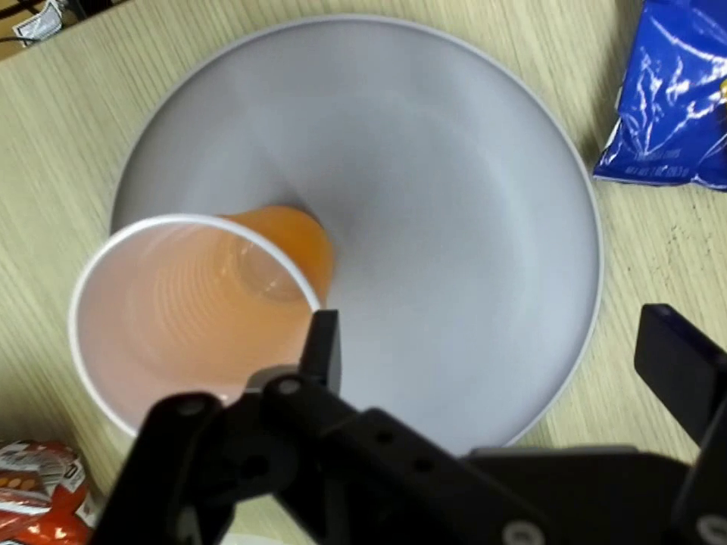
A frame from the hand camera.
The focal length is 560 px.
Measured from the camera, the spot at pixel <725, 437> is 8.8 centimeters away.
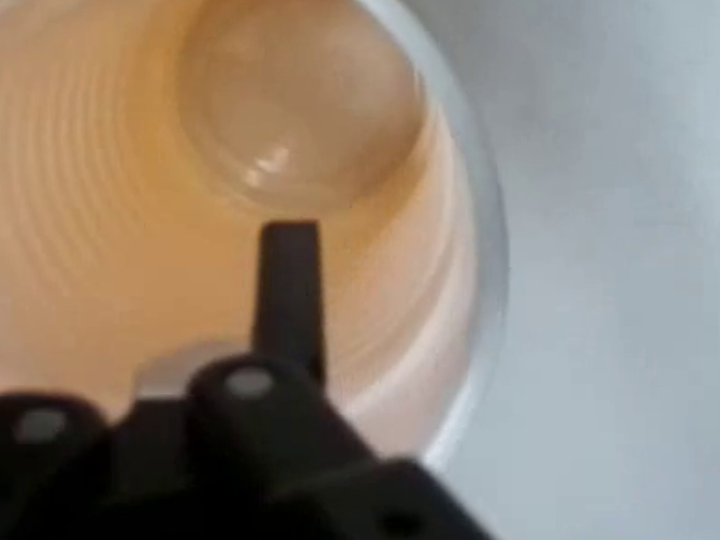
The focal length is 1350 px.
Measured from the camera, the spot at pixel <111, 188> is 26.1 centimeters away.
